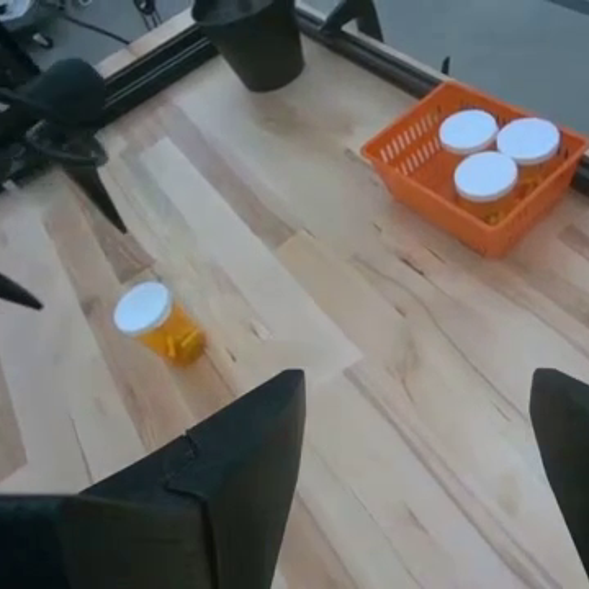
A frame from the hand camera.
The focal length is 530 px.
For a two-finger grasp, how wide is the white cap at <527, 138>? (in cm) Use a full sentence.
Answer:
A grasp on the white cap at <527, 138> requires a jaw opening of about 4.4 cm.
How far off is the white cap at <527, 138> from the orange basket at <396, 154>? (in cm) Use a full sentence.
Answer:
A straight line from the orange basket at <396, 154> to the white cap at <527, 138> would be 12.2 cm long.
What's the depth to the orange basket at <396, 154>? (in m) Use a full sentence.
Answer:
The z-distance from the camera to the orange basket at <396, 154> is 0.473 m.
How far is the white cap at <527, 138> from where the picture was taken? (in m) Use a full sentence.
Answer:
The white cap at <527, 138> has a depth from the camera of 0.395 m.
